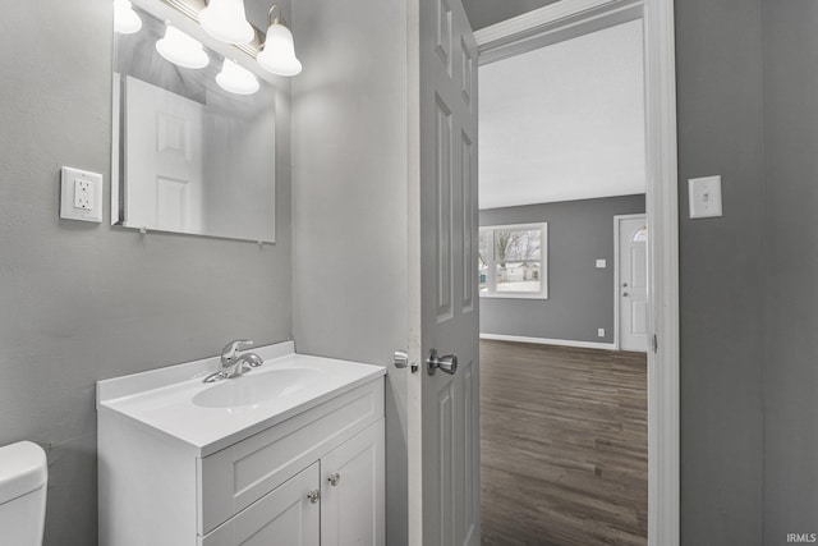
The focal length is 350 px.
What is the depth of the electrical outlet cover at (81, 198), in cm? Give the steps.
Edges: (81, 169), (81, 221)
Real size ~ 14.8 cm
Size in pixels = 221 - 169 = 52 px
Depth = focal length * real size / size in pixels = 350 * 14.8 / 52 = 99.6 cm
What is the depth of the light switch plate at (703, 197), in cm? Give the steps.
Edges: (705, 176), (705, 218)
Real size ~ 12.9 cm
Size in pixels = 218 - 176 = 42 px
Depth = focal length * real size / size in pixels = 350 * 12.9 / 42 = 107.5 cm
